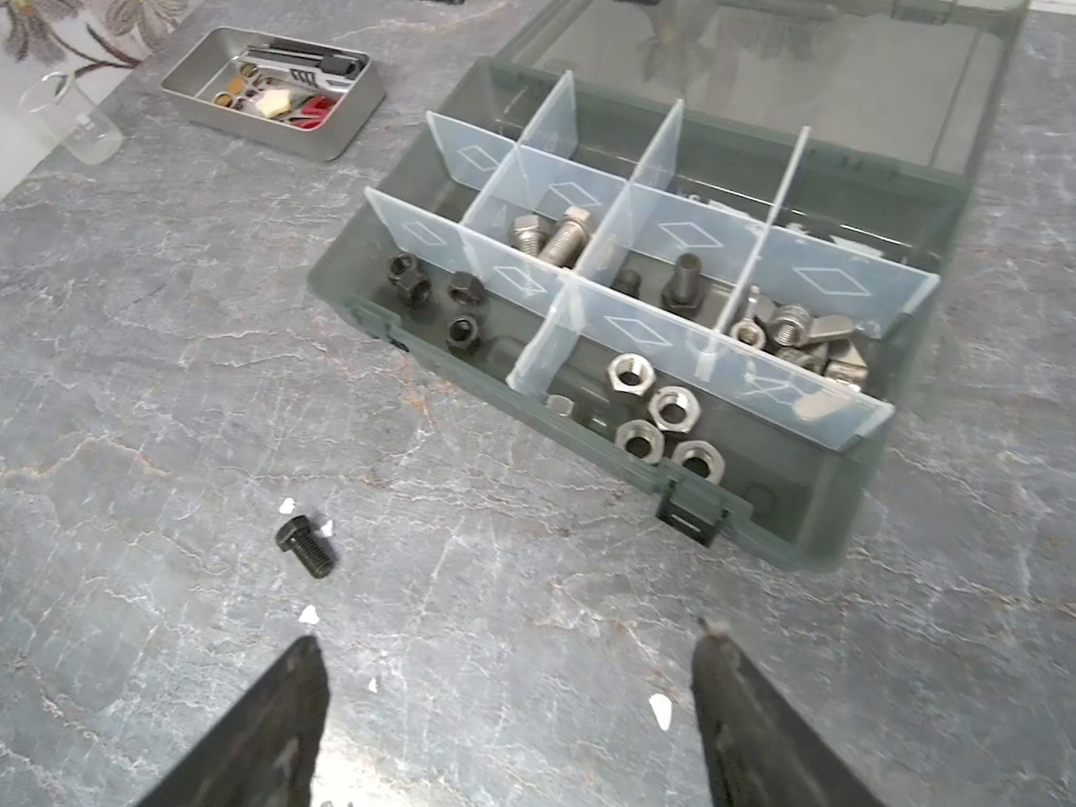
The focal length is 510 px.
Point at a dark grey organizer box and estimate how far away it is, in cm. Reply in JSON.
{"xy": [359, 281], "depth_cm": 33.4}
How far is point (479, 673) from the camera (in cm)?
24.5
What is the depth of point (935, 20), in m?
0.353
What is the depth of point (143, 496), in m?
0.327
